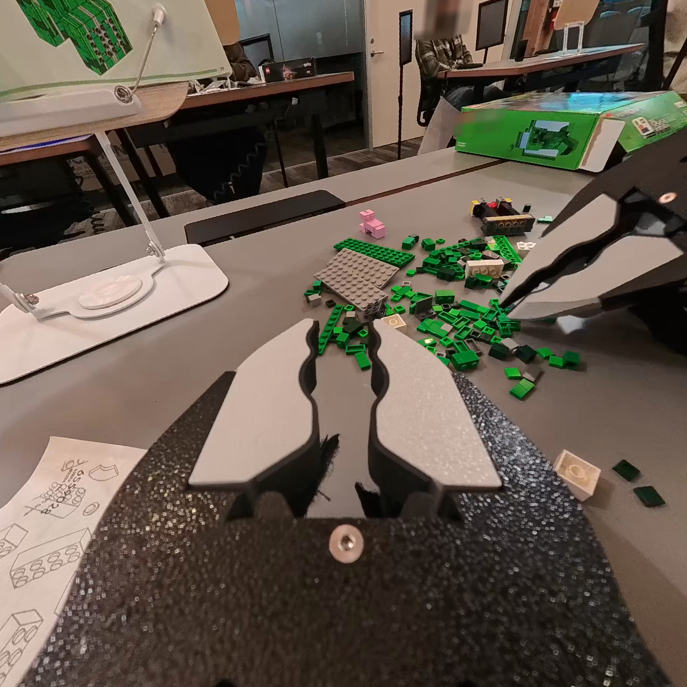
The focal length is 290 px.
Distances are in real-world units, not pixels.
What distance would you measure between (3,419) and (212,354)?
155mm

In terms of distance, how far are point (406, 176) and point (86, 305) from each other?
53.6cm

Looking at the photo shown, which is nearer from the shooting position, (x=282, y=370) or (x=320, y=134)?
(x=282, y=370)

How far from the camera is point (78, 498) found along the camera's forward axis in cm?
15.8

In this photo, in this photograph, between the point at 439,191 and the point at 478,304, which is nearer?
the point at 478,304

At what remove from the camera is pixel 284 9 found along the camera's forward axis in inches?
109.17

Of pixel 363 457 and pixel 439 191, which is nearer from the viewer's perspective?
pixel 363 457

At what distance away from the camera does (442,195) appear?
46.1 centimetres

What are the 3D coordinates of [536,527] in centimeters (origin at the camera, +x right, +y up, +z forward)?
(3.7, -3.6, 5.6)

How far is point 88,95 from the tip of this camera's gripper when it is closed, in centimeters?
28.1

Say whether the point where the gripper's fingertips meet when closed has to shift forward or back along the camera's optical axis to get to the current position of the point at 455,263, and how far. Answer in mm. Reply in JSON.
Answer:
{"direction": "forward", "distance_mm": 158}

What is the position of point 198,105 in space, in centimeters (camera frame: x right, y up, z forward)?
(-61.4, 100.7, 121.9)

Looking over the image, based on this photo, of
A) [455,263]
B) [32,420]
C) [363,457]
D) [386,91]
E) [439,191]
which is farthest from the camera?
[386,91]

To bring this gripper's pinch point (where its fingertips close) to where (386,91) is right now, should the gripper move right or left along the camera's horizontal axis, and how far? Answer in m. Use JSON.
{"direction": "right", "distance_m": 0.522}

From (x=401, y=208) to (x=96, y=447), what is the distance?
17.48 inches

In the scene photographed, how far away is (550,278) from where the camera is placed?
21.8 centimetres

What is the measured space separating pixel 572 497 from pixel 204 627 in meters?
0.071

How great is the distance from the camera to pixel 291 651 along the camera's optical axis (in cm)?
3.9

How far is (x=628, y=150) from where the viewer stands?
41.4 cm

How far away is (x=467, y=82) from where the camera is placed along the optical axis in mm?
2179

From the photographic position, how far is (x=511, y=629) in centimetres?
4.1

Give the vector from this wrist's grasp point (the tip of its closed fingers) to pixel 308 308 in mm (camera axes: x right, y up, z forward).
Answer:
(-34, 25, 137)

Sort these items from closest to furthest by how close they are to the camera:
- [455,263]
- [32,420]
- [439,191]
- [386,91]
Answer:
[32,420]
[455,263]
[439,191]
[386,91]

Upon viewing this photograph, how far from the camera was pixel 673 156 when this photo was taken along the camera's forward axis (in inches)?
6.62

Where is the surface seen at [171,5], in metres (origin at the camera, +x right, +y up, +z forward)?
(-0.153, 0.300, 0.255)

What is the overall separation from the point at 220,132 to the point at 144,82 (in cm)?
148.4

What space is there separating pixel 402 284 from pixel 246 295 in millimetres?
164
